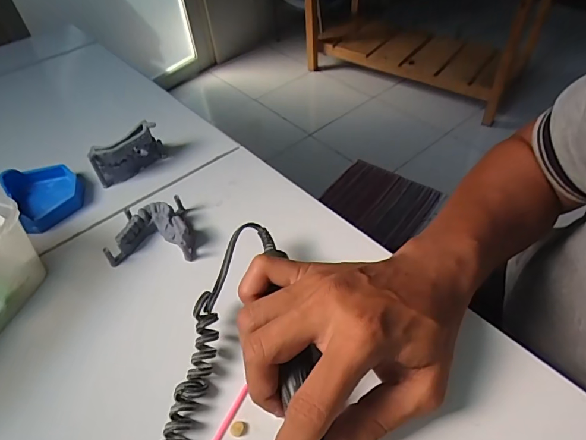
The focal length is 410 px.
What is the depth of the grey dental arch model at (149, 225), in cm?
35.6
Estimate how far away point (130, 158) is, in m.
0.410
